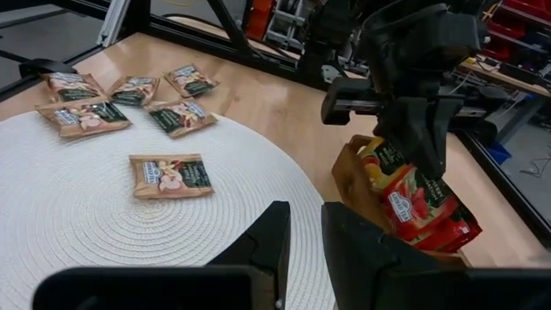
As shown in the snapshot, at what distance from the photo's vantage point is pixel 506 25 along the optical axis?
3.512 m

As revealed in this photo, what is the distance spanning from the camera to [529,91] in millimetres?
2050

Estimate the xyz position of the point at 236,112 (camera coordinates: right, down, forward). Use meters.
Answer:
(-0.060, -0.065, 0.443)

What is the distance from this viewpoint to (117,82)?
407 mm

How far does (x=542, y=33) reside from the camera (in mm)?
3373

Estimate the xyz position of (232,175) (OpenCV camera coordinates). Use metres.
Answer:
(-0.049, 0.024, 0.331)

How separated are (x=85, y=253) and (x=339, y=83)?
254 millimetres

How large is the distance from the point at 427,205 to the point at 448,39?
0.148 metres

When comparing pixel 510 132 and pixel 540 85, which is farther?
pixel 510 132

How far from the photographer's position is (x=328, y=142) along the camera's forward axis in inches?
17.84

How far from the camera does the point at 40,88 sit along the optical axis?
1.157 feet

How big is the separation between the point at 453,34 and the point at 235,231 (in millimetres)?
260

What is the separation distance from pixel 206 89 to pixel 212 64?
120 millimetres

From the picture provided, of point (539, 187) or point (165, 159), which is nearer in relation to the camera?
point (165, 159)

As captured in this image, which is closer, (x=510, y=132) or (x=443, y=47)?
(x=443, y=47)

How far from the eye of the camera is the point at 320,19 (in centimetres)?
52.4

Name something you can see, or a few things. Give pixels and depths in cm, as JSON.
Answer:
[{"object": "red tea sachet", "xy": [409, 206], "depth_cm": 28.1}]

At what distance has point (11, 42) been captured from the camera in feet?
6.223
